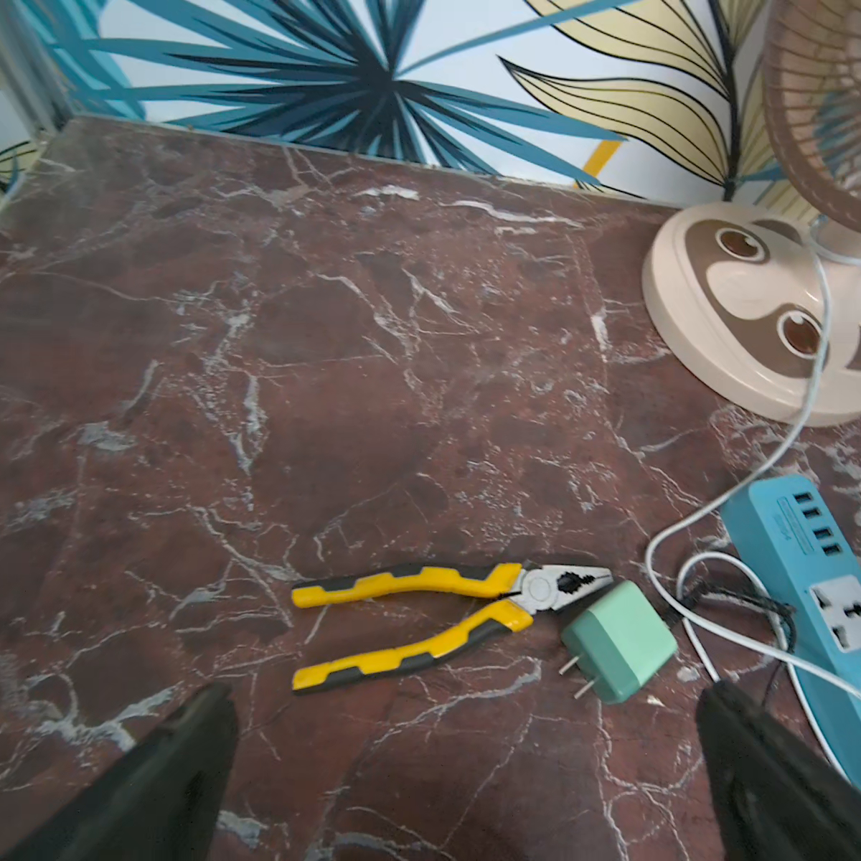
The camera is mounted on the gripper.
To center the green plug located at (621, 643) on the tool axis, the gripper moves 8.1 cm right and 11.7 cm down.
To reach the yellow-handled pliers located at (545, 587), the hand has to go right.
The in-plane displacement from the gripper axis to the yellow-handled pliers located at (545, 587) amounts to 4.5 cm right and 10.7 cm down.
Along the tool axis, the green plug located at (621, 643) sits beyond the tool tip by 11.3 cm.
